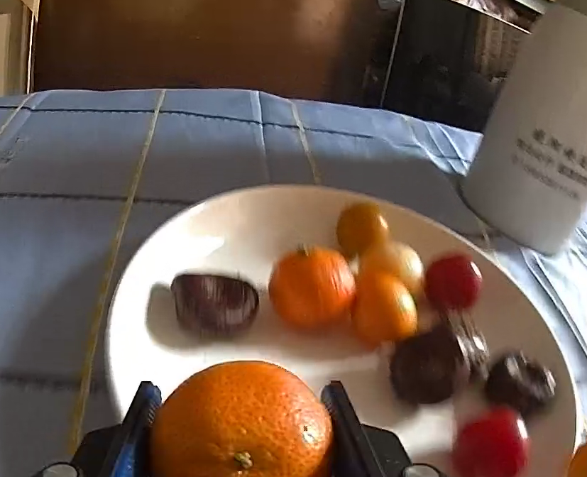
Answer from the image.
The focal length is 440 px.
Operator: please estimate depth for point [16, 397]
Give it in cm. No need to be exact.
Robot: around 17 cm
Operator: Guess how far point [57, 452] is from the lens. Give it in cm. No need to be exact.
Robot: around 15 cm
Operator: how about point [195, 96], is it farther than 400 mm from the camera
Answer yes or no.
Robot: yes
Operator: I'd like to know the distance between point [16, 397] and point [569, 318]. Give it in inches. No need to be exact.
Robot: around 16 in
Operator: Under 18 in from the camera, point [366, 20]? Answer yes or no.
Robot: no
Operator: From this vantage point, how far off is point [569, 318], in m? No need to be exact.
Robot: around 0.31 m
